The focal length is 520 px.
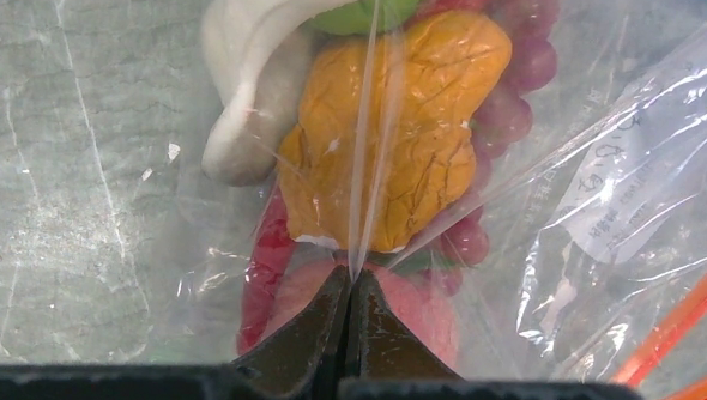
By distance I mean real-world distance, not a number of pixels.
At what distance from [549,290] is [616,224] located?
0.049 m

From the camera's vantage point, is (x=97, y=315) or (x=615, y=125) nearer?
(x=97, y=315)

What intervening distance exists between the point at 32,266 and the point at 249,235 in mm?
79

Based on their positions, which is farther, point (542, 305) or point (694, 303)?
point (694, 303)

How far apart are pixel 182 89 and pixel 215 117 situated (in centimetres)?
1.5

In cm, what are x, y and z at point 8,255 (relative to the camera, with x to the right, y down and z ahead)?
(-12.5, 2.0, 19.1)

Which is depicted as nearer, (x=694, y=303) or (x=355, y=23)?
(x=355, y=23)

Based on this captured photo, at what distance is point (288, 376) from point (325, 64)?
10.7 cm

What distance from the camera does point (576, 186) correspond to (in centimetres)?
24.9

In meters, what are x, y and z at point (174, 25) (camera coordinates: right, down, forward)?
(-0.061, -0.059, 0.180)

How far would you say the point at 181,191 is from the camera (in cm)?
20.0

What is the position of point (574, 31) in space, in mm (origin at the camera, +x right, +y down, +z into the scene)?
(96, -73, 222)

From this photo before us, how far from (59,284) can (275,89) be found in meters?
0.116

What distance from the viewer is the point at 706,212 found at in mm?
289

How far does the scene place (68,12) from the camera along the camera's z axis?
170mm

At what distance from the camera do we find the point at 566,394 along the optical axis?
0.032m

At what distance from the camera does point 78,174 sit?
0.188m

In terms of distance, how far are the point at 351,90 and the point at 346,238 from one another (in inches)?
1.77

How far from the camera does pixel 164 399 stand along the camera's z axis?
0.033 meters

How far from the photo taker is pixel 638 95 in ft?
0.789

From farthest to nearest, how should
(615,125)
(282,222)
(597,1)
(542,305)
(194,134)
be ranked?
(542,305) → (615,125) → (597,1) → (194,134) → (282,222)

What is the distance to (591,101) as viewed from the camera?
0.236m

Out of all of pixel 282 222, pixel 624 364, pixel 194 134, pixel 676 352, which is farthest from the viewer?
pixel 676 352
